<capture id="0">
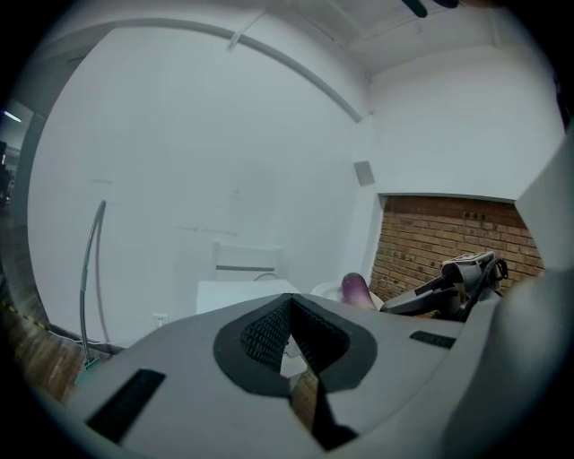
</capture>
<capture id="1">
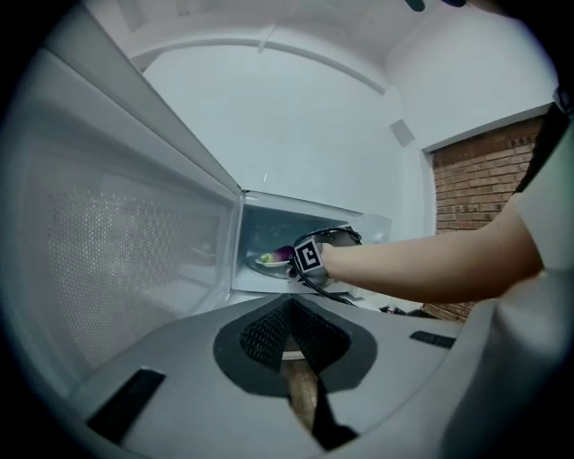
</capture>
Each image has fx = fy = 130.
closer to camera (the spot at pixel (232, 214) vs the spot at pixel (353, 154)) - the spot at pixel (232, 214)
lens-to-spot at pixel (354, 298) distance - 0.343 m
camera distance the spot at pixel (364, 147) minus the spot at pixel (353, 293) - 0.421 m
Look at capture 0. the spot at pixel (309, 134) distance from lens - 0.782 m
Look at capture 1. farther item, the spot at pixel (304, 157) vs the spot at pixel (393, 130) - the spot at pixel (393, 130)
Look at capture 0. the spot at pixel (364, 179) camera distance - 1.088 m
